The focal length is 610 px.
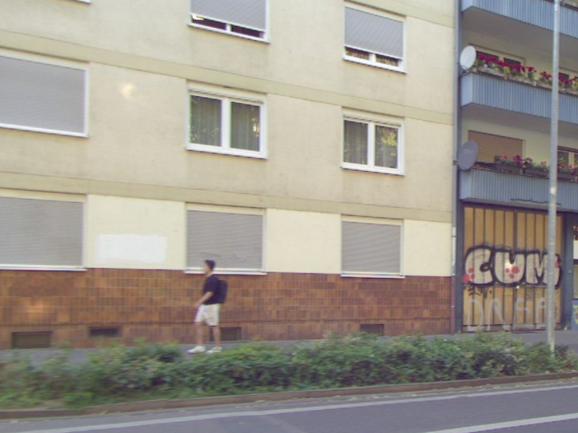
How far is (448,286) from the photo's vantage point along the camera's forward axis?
56.2 ft

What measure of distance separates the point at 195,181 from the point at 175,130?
3.86ft

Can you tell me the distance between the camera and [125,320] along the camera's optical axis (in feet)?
46.0

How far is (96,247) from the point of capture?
13.9 metres

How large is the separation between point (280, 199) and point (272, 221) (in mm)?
568

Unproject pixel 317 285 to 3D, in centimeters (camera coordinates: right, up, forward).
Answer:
(74, -169, 1571)

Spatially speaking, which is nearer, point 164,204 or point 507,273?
point 164,204

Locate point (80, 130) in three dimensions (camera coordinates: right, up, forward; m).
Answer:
(-4.34, 1.71, 14.02)

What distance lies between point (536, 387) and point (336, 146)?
9111 millimetres

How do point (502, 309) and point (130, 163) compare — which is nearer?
point (130, 163)

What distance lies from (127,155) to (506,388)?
378 inches

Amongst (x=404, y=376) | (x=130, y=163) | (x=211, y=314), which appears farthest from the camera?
(x=130, y=163)

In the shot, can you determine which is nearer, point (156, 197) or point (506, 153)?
point (156, 197)

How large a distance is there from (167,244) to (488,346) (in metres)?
7.63

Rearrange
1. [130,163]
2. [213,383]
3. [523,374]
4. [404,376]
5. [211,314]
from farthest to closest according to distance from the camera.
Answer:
[130,163]
[211,314]
[523,374]
[404,376]
[213,383]

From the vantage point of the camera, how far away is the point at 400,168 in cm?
1696

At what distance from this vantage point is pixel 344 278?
16.0 meters

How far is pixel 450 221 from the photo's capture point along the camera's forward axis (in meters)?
17.3

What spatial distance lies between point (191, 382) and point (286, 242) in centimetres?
724

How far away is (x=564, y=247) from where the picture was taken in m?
19.1

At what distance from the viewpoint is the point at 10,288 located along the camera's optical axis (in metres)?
13.3

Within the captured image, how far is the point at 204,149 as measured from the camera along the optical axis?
1499 centimetres

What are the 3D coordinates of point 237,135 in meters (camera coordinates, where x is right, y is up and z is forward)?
(-1.21, 1.91, 15.82)
